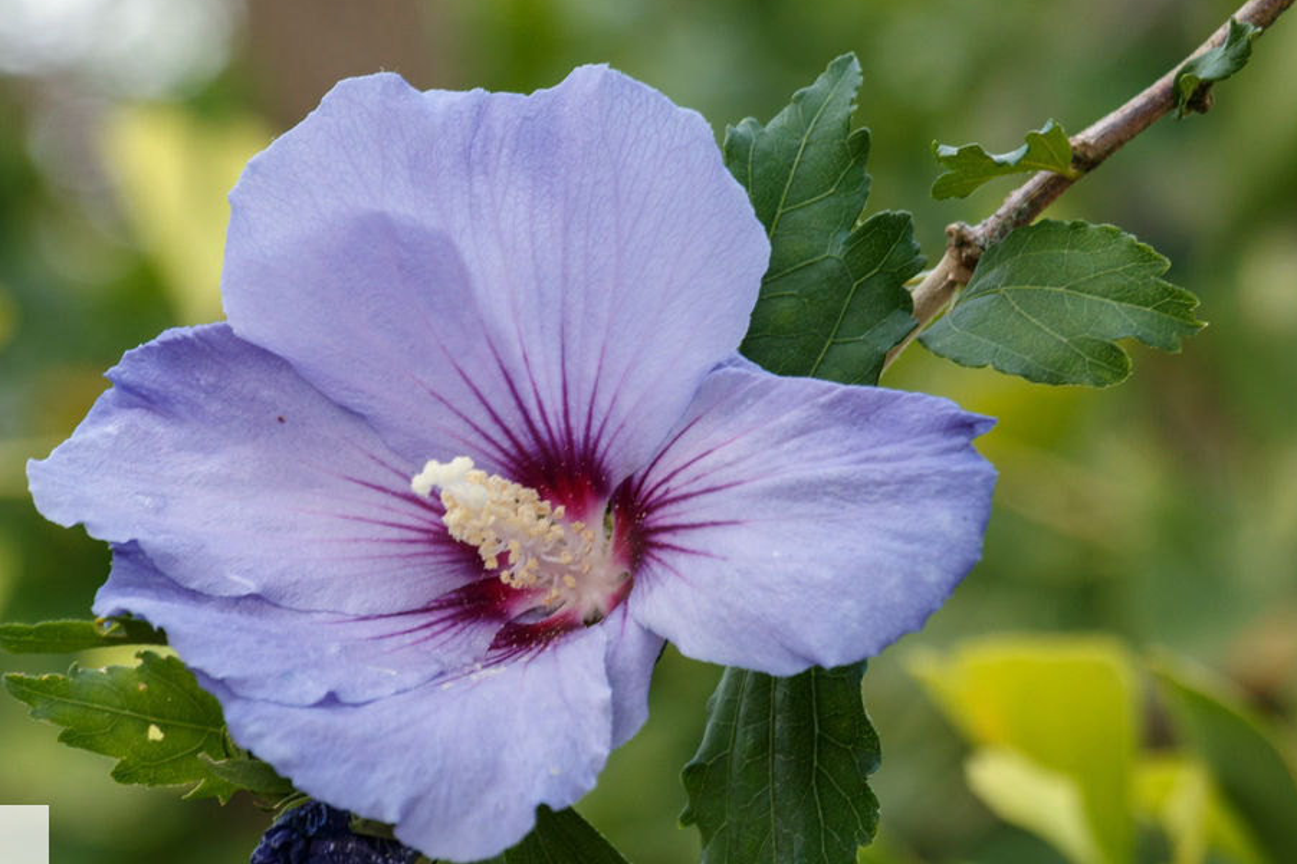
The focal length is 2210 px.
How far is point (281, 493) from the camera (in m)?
0.228
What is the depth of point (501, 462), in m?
0.241
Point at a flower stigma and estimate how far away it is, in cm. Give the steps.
Position in the image: (529, 544)
Opposite edges: (423, 466), (616, 605)
Apparent size = √((616 − 423)² + (605 − 466)²) = 238 px
Actual size ≈ 2.5 cm
Distance from the camera = focal length × actual size ÷ apparent size = 2210 × 2.5 ÷ 238 = 23.2 cm
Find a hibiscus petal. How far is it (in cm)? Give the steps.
Position in the image: (501, 269)
Opposite edges: (227, 237), (755, 289)
Apparent size = √((755 − 227)² + (289 − 237)²) = 531 px
Actual size ≈ 5.4 cm
Distance from the camera = focal length × actual size ÷ apparent size = 2210 × 5.4 ÷ 531 = 22.5 cm
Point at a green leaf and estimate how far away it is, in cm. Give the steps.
Position in the image: (820, 240)
Opposite edges: (807, 88), (841, 381)
Apparent size = √((841 − 807)² + (381 − 88)²) = 295 px
Actual size ≈ 3.0 cm
Distance from the camera = focal length × actual size ÷ apparent size = 2210 × 3.0 ÷ 295 = 22.5 cm
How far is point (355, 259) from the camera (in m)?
0.225
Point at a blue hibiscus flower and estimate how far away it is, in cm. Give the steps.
Position in the image: (498, 453)
Opposite edges: (29, 475), (981, 426)
Apparent size = √((981 − 29)² + (475 − 426)²) = 953 px
Actual size ≈ 9.6 cm
Distance from the camera = focal length × actual size ÷ apparent size = 2210 × 9.6 ÷ 953 = 22.3 cm
